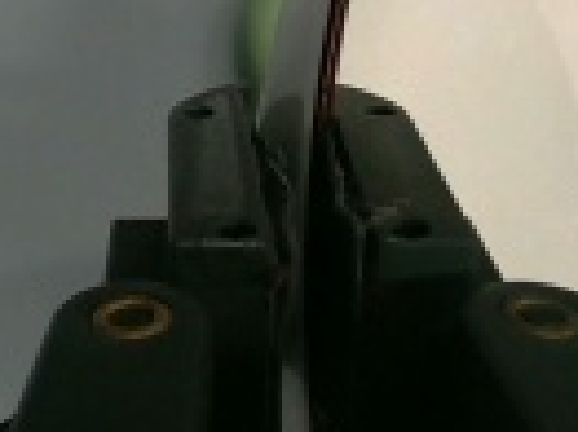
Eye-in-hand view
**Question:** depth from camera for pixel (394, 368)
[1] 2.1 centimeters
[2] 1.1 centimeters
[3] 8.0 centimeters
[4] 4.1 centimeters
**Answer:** 3

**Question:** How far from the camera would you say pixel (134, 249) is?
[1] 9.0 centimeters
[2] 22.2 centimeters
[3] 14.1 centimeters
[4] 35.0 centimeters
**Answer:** 1

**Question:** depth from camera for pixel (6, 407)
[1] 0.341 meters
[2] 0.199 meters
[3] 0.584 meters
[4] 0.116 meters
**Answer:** 2

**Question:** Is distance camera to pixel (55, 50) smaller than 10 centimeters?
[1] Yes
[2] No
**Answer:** 2

